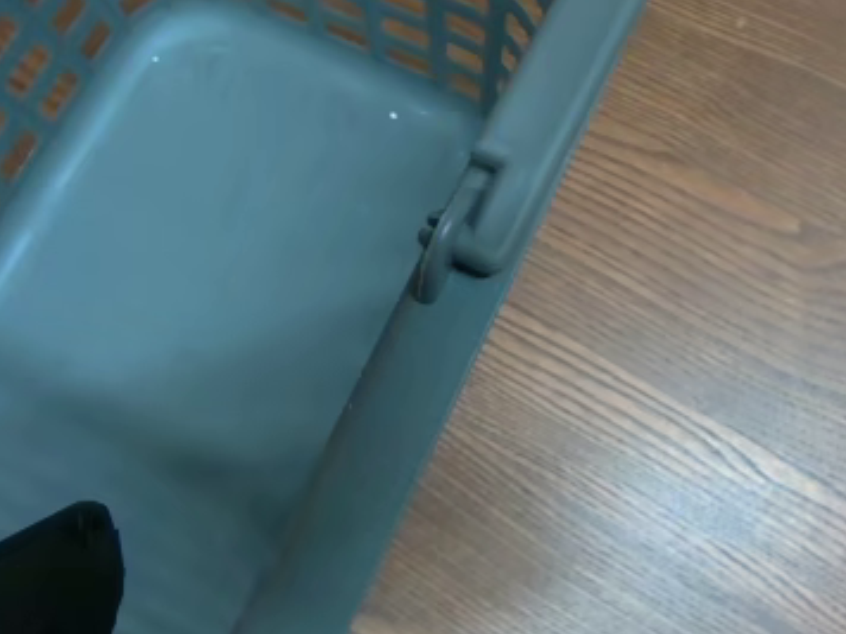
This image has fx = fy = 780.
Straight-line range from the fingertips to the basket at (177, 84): 397mm.
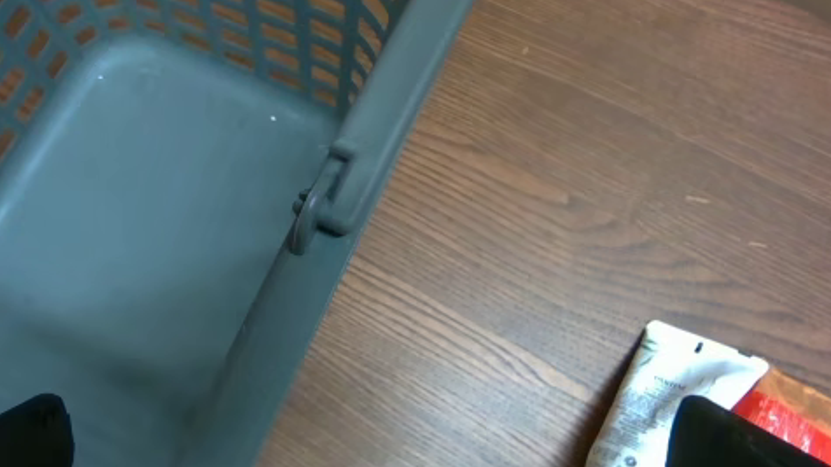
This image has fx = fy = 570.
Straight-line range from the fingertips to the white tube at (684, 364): 347mm.
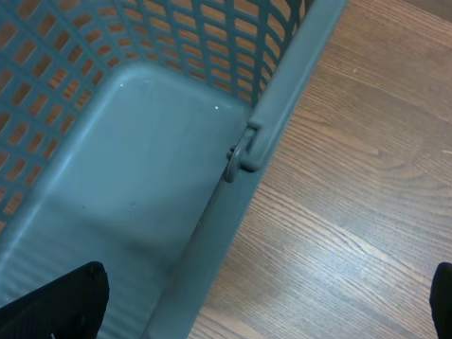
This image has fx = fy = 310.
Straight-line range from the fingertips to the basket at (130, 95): 397mm.
